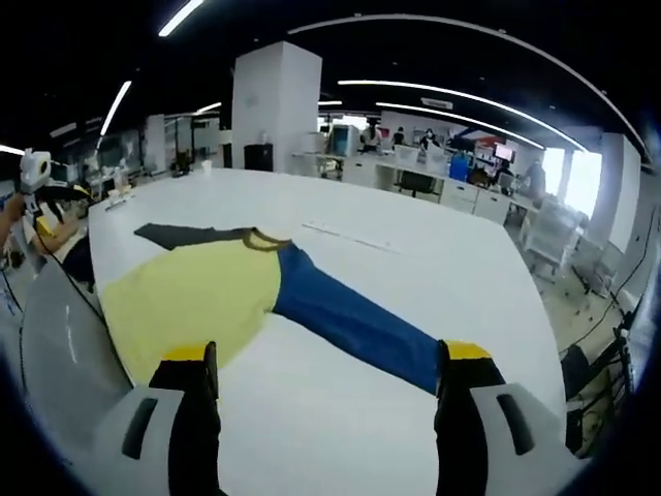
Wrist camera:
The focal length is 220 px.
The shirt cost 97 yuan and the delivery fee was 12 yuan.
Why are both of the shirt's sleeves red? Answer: Neither sleeve is red; one is blue and the other is dark grey.
What's the depth to the blue sleeve at (351, 320)? Tell me briefly. Answer: Around 32.9 centimetres.
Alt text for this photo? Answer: A long-sleeved shirt with a yellow-green body lies on a white table in an office, with two gripper jaws in the foreground.
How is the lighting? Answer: Bright strip lights run across a dark ceiling, and the windows on the right are overexposed.
am i right that the surface at (429, 327) is further from camera than the thin pale strip at (351, 238)
Write 1 for yes and 0 for no. Answer: 0
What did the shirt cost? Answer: 97 yuan
